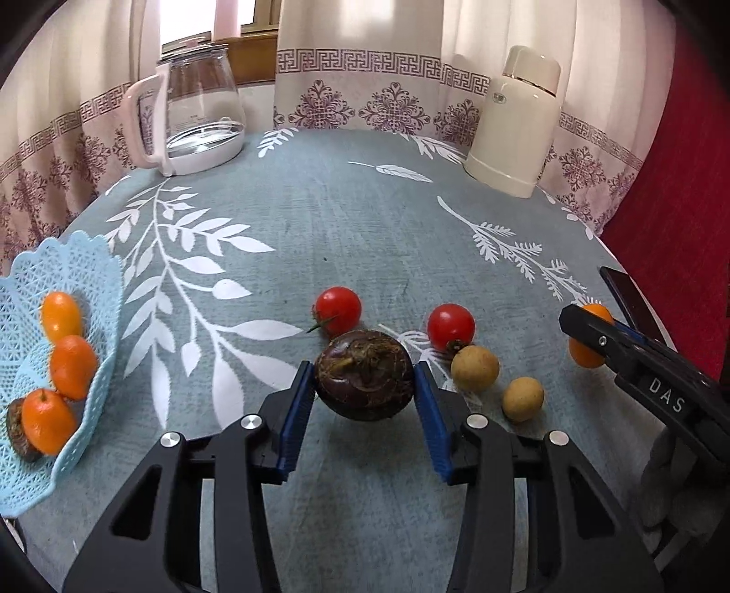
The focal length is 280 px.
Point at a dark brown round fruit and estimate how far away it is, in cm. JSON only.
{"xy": [363, 373], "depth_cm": 10.4}
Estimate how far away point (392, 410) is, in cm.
10.6
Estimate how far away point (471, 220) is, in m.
0.28
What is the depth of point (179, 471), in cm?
5.1
